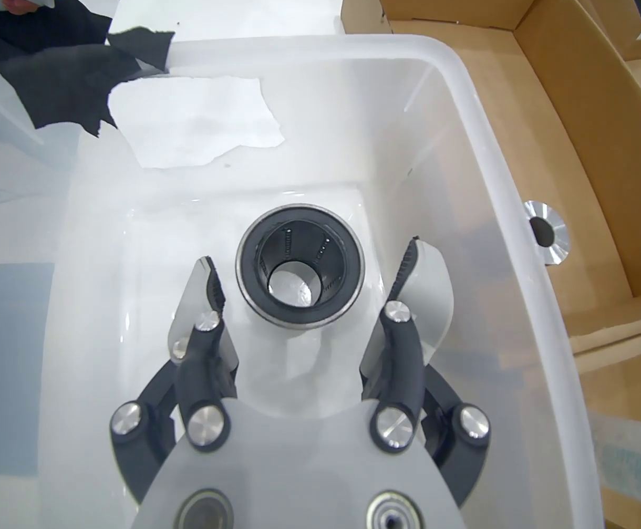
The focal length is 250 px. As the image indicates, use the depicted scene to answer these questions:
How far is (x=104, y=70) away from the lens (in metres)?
0.082

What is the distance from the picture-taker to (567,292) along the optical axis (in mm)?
184

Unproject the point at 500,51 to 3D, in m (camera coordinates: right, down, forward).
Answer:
(0.193, -0.226, 0.242)

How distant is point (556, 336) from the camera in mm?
74

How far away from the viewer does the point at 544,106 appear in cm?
22.9

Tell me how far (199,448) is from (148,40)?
0.420 ft

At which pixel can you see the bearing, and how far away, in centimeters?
(300,272), 16.8 centimeters

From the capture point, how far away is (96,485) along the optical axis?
127 millimetres

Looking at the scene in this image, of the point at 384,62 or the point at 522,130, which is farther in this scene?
the point at 522,130

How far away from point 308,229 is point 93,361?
0.501 ft

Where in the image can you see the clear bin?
(477, 117)

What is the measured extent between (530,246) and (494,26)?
0.330 m

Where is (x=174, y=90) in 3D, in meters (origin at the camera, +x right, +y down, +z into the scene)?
(-0.060, -0.072, 0.095)

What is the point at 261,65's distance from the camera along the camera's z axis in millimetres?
93

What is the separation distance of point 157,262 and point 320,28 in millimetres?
265

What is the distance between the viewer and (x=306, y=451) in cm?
5.5

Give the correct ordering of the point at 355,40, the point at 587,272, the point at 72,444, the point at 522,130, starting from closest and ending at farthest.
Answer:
the point at 355,40 → the point at 72,444 → the point at 587,272 → the point at 522,130

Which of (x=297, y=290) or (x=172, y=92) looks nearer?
(x=172, y=92)

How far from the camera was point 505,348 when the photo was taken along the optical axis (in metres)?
0.087
